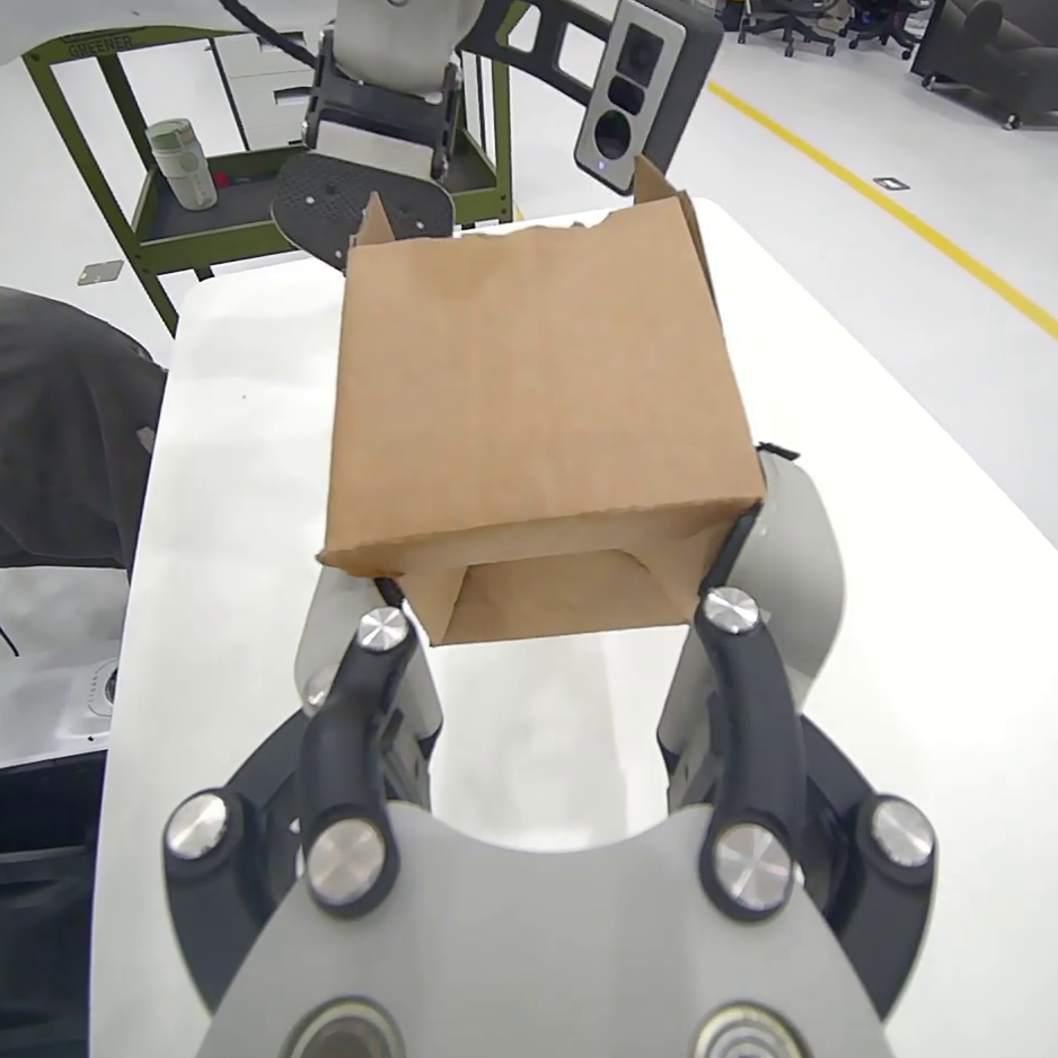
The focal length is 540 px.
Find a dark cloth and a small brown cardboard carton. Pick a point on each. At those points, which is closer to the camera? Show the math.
Dark cloth: at (11, 412), depth: about 48.3 cm
Small brown cardboard carton: at (543, 452), depth: about 9.1 cm
Comparison: 9.1 < 48.3
Answer: small brown cardboard carton
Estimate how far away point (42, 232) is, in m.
1.790
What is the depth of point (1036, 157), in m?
2.476
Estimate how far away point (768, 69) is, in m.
3.154
